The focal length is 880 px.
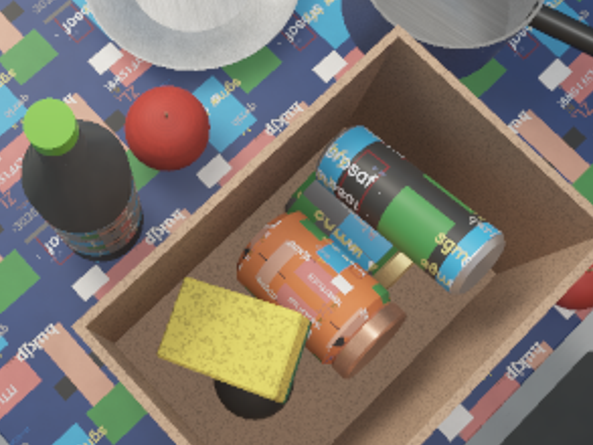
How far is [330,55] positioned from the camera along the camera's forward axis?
83.5 cm

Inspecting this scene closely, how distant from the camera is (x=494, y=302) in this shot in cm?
70.9

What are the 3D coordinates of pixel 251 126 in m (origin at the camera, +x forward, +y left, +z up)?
(0.813, 0.042, 0.090)

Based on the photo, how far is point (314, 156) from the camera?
2.662 ft

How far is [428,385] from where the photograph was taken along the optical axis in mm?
652

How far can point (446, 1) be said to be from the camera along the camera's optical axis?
85.4 centimetres

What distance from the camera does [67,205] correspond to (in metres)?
0.573

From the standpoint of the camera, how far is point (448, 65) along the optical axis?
0.790 m

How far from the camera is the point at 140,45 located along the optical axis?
2.615ft

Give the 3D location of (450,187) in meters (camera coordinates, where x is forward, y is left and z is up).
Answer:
(0.740, -0.125, 0.030)
